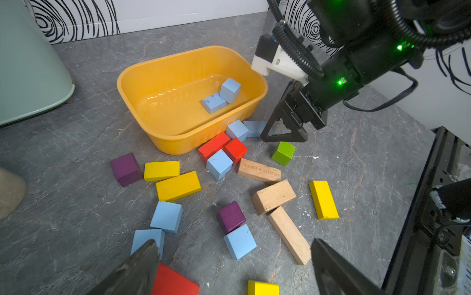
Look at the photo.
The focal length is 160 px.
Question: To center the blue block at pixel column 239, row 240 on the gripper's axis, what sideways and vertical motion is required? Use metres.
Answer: 0.007 m right; 0.105 m down

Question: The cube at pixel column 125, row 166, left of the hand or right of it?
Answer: Left

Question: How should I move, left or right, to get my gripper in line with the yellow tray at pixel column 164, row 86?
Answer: Left

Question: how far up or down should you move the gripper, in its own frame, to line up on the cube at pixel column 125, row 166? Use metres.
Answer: 0.035 m down

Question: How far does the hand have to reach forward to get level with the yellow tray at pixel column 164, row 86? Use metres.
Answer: 0.288 m

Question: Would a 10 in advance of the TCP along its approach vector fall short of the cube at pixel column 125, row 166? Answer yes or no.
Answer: No

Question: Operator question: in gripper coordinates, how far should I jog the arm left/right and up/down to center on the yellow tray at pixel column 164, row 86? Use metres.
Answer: 0.141 m left; 0.042 m up

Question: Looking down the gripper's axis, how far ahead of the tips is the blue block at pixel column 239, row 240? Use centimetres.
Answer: 7.6 cm

